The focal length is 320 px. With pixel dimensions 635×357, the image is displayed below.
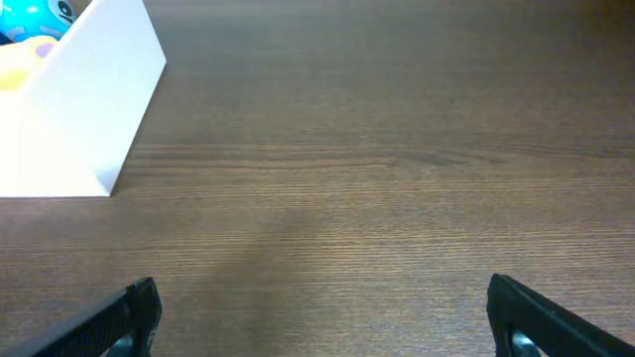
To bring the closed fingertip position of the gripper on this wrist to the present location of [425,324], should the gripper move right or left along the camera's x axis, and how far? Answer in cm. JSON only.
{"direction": "right", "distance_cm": 7.2}

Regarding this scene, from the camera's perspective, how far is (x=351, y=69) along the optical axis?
0.371m

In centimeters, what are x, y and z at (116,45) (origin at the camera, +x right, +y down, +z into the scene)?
(-16.7, -11.2, 26.9)

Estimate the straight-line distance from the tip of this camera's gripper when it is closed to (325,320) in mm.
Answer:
128

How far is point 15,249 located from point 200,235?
0.135 m

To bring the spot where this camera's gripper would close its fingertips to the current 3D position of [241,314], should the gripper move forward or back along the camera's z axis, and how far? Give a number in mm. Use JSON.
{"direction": "forward", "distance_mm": 116}

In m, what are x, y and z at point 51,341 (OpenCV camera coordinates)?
(-0.051, 0.032, 0.061)

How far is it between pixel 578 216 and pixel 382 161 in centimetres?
16.2

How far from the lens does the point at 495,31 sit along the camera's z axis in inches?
16.80

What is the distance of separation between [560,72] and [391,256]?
0.322 meters

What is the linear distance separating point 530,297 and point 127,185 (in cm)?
28.7

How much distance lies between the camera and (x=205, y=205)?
0.260 meters

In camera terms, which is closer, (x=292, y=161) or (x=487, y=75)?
(x=292, y=161)

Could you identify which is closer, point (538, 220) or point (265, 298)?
point (265, 298)

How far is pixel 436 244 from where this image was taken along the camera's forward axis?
24.1 cm

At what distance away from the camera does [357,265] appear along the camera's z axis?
23.1 centimetres

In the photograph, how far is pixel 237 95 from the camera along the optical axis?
0.341 m

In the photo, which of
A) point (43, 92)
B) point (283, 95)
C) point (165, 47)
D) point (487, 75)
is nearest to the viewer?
point (43, 92)

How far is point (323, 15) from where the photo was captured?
44.6cm

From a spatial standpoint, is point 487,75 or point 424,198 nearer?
point 424,198

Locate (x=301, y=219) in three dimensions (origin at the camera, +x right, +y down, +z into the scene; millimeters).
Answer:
(-11, 33, 253)

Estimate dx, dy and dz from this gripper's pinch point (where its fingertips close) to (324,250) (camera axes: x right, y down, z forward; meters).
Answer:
(0.008, 0.019, 0.143)

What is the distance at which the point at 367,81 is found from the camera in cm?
35.8

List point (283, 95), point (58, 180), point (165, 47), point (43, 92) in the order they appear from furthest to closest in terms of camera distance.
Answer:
point (165, 47) > point (283, 95) > point (58, 180) > point (43, 92)

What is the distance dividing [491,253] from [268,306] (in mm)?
167

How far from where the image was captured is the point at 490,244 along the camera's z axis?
0.794 ft

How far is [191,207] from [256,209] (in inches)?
2.06
